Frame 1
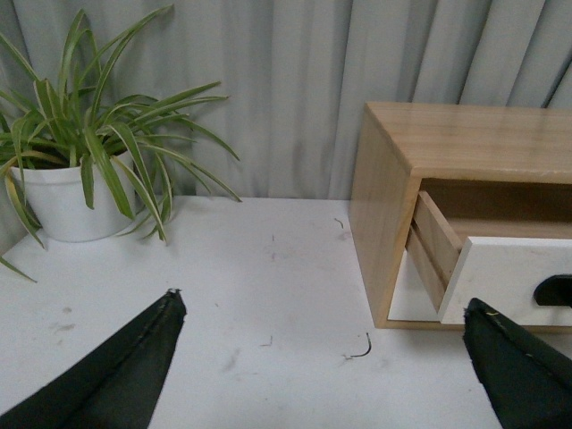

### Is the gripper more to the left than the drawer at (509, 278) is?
Yes.

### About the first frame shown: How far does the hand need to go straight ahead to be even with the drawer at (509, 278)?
122mm.

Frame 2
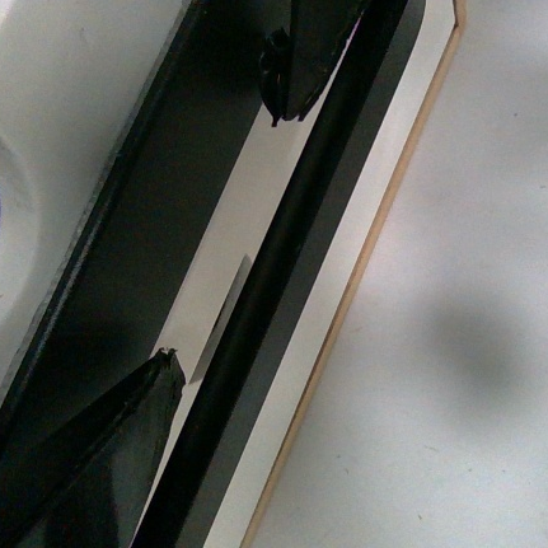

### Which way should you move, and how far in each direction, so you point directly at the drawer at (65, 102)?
49mm to the left, 51mm up.

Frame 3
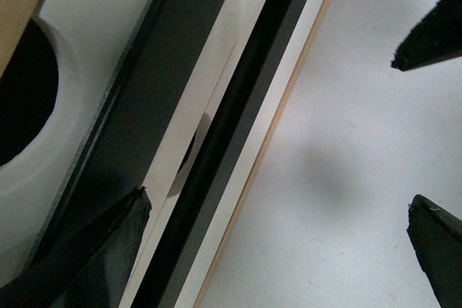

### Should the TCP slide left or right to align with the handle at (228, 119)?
Left.

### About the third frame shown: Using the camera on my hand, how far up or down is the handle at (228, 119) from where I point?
25mm up.

